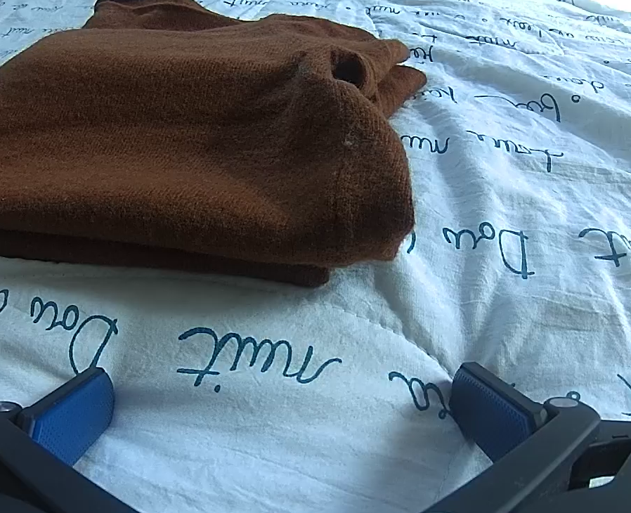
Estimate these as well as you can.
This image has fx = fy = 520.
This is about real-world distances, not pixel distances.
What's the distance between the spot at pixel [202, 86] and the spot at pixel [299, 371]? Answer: around 12.6 cm
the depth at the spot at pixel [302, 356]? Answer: around 14.7 cm
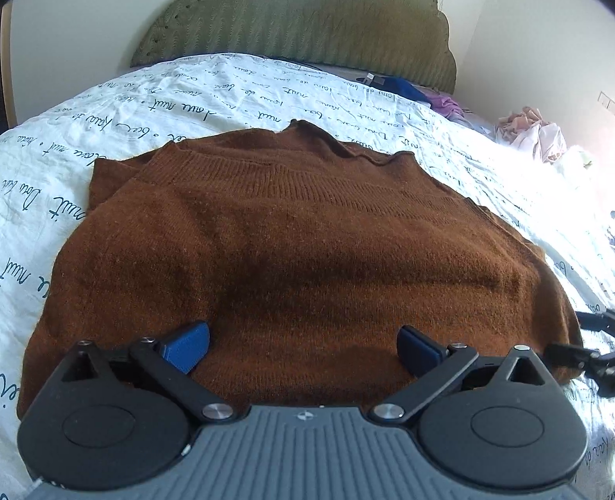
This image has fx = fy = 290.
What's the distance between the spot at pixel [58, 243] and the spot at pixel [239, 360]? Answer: around 15.0 cm
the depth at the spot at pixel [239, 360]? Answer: around 12.4 cm
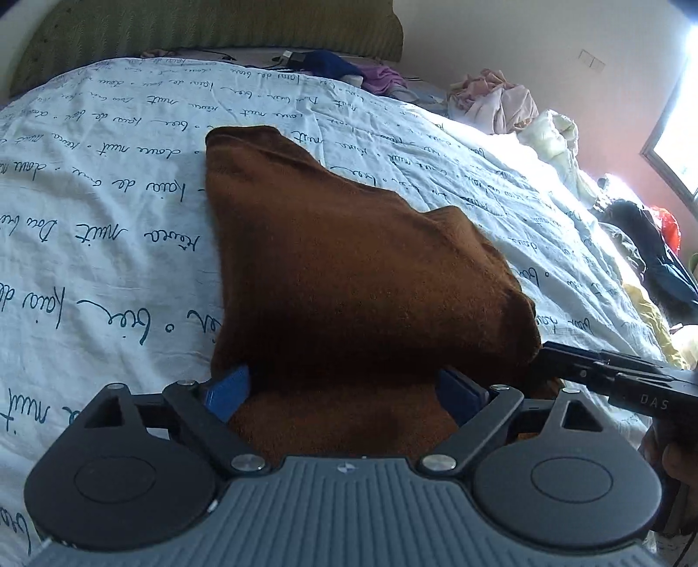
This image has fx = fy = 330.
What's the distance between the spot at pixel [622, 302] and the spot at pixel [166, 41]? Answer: around 126.6 cm
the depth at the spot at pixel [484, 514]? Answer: around 4.5 cm
